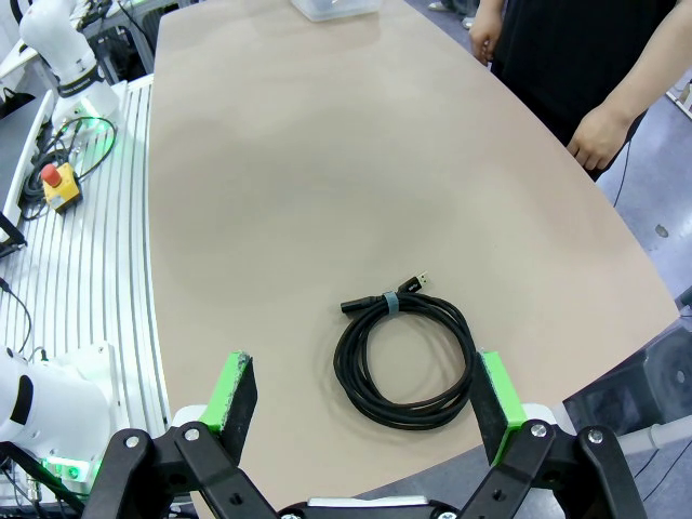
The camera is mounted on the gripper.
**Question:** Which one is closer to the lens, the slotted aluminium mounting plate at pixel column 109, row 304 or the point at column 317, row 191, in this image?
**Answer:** The point at column 317, row 191

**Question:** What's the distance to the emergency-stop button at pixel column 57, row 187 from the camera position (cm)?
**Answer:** 66.0 centimetres

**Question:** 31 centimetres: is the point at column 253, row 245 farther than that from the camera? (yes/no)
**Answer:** Yes

